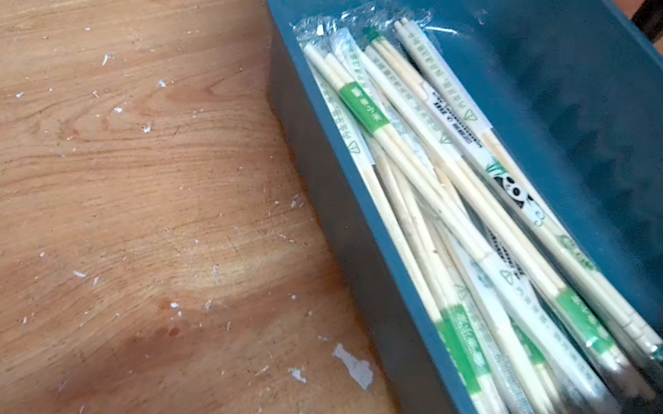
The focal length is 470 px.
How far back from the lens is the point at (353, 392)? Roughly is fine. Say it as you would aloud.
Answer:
Nineteen centimetres
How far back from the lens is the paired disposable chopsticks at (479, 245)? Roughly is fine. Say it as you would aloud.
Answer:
Twenty-two centimetres
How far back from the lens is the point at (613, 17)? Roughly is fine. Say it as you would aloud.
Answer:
Twenty-five centimetres
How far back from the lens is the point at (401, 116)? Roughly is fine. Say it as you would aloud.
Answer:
Twenty-five centimetres
